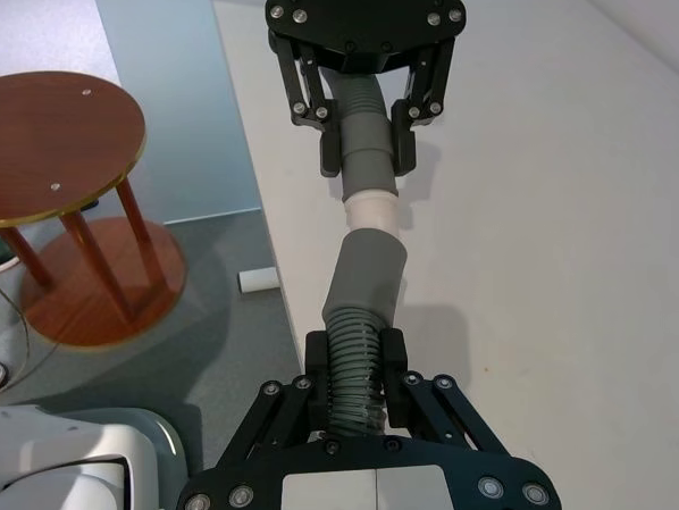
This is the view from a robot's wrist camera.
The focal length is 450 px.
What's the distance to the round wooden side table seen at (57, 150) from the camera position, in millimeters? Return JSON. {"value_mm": 760}
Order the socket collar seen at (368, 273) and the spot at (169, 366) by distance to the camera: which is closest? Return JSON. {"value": "socket collar seen at (368, 273)"}
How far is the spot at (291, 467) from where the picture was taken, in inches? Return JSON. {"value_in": 4.3}
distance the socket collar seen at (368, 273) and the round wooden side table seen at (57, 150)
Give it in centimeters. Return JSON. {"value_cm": 79.7}
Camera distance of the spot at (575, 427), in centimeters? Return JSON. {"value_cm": 25.4}
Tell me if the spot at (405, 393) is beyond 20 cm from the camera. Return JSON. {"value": false}
